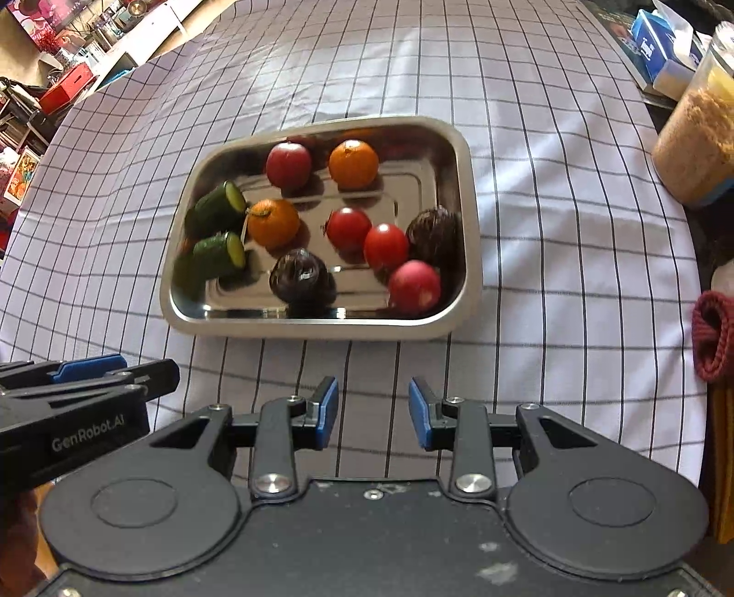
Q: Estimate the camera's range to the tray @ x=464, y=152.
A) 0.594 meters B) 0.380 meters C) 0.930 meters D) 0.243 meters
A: D
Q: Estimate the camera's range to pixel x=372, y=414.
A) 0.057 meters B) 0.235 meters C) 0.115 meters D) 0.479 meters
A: B
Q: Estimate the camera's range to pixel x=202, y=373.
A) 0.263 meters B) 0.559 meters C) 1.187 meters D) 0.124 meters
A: A
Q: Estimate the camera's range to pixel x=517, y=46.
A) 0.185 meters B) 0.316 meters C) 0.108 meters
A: B
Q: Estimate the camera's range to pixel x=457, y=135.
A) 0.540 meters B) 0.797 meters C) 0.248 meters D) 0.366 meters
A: C
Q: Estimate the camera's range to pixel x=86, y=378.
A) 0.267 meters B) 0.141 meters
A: B
